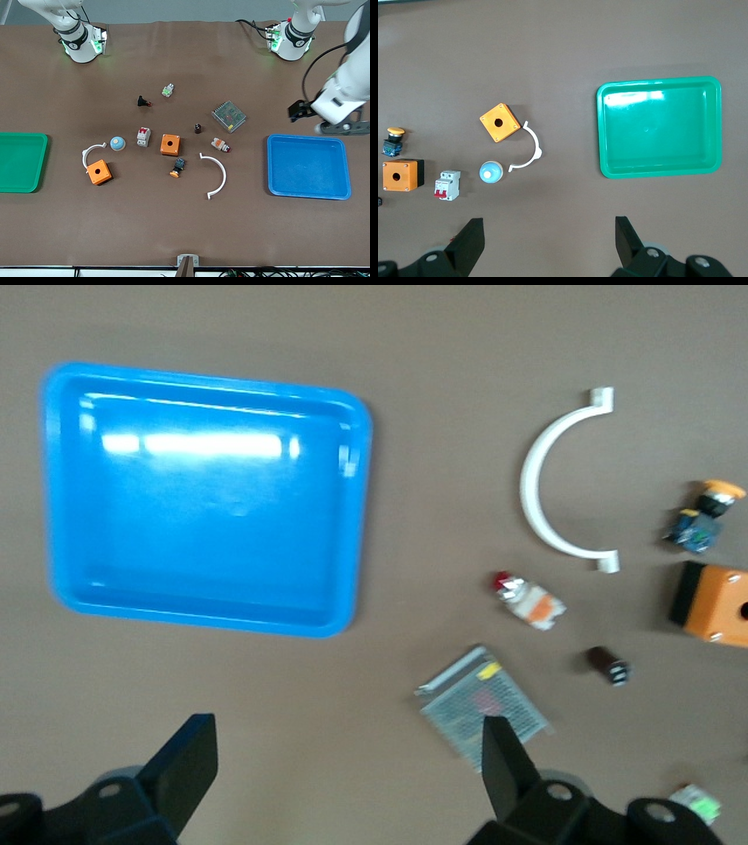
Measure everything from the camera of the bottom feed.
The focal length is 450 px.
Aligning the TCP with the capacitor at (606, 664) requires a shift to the right.
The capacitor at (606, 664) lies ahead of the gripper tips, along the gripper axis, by 33.2 centimetres.
